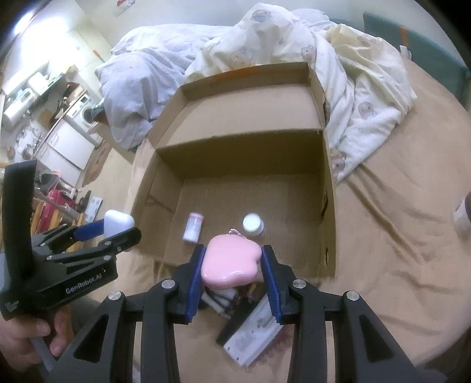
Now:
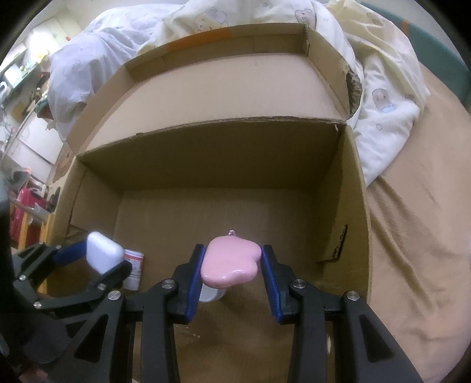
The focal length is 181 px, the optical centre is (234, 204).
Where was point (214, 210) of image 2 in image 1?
[254, 187]
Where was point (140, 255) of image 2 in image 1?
[201, 217]
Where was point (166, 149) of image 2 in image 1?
[229, 146]
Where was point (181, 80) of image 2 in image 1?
[230, 105]
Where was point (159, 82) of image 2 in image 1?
[212, 104]
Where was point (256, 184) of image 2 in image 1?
[280, 170]
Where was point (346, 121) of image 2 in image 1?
[323, 129]
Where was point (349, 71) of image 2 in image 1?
[325, 101]
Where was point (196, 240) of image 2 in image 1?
[242, 206]
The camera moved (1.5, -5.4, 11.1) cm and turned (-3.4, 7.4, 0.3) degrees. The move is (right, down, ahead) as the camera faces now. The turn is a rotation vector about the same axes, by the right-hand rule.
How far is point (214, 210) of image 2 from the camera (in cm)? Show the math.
In image 1: (254, 187)
Lens distortion: small
Without the rotation = (254, 187) rotated by (3.4, -7.4, -0.3) degrees = (230, 176)
Shift in y = 176 - 210 = -34 px
Pixels from centre = 176 - 204 = -28 px
Depth = (focal length * move down - pixels from centre * move ahead) / shift = (181 * (-5.4) - (-28) * 11.1) / (-34) = (-977.4 - (-310.8)) / (-34) = -666.6 / (-34) = 19.6 cm
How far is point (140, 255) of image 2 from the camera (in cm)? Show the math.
In image 1: (201, 217)
Lens distortion: too large to triangulate
Depth by eye ≈ 18.4 cm
